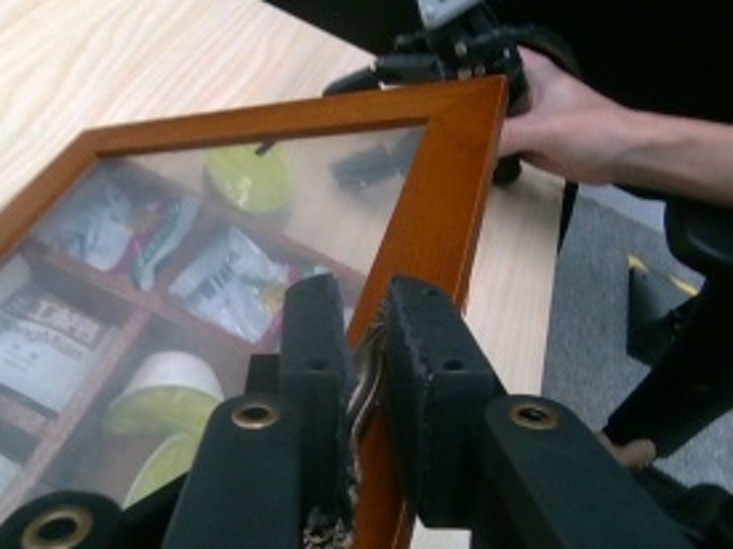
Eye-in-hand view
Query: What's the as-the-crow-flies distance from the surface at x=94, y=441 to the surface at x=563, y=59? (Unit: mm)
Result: 359 mm
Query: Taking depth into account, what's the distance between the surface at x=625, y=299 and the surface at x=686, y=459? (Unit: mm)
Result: 405 mm
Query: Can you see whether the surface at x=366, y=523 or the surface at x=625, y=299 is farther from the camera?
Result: the surface at x=625, y=299
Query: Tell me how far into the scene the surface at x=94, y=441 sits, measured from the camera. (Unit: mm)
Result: 174 mm
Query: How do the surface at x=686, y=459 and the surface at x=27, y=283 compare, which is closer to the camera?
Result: the surface at x=27, y=283
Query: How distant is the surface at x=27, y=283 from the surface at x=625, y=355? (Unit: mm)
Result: 1374 mm
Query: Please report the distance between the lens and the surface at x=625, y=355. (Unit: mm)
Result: 1376 mm
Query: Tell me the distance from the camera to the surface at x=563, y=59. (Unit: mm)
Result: 391 mm
